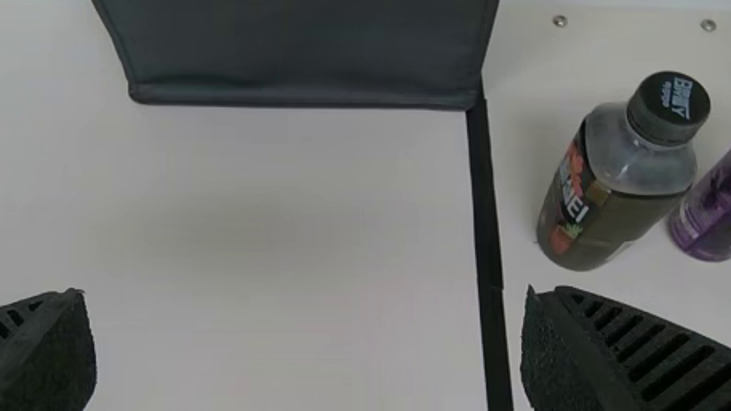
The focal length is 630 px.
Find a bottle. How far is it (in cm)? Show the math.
Pixel: (627, 170)
Opposite edges: (580, 127), (666, 213)
Size in pixels = √((666 - 580)² + (213 - 127)²) = 122 px
True size ≈ 7.6 cm
Depth = focal length · true size / size in pixels = 630 · 7.6 / 122 = 39.2 cm
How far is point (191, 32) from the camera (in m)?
0.481
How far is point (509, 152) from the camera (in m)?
0.530
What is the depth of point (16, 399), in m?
0.086
